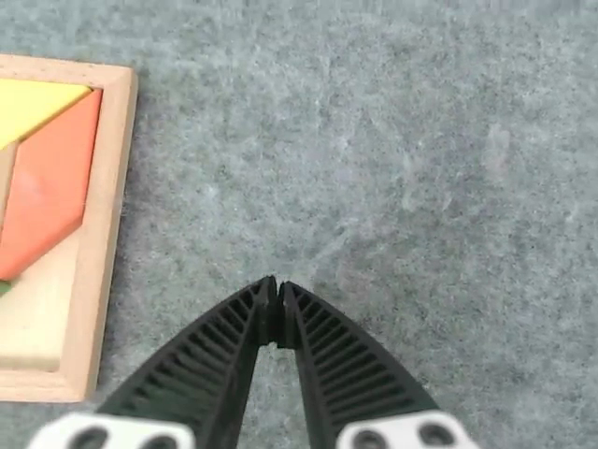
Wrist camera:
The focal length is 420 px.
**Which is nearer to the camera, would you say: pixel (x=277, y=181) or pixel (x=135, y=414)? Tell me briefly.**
In the depth comparison of pixel (x=277, y=181) and pixel (x=135, y=414), the closer one is pixel (x=135, y=414).

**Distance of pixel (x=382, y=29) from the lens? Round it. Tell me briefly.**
The distance between the lens and pixel (x=382, y=29) is 20 centimeters.

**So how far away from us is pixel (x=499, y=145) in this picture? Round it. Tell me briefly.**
Relative to the camera, pixel (x=499, y=145) sits at a depth of 19 centimeters.

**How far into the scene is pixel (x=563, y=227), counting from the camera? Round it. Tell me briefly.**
Relative to the camera, pixel (x=563, y=227) sits at a depth of 18 centimeters.

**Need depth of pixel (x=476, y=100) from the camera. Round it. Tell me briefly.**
Measured from the camera, pixel (x=476, y=100) is 19 centimeters away.

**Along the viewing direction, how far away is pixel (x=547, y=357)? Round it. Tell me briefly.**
In this image, the depth of pixel (x=547, y=357) is roughly 17 centimeters.

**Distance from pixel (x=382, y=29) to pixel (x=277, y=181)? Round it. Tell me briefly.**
Measured point to point, pixel (x=277, y=181) and pixel (x=382, y=29) are 9 centimeters apart.

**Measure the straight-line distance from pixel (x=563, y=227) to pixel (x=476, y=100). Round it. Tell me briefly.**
The straight-line distance between pixel (x=563, y=227) and pixel (x=476, y=100) is 7 centimeters.

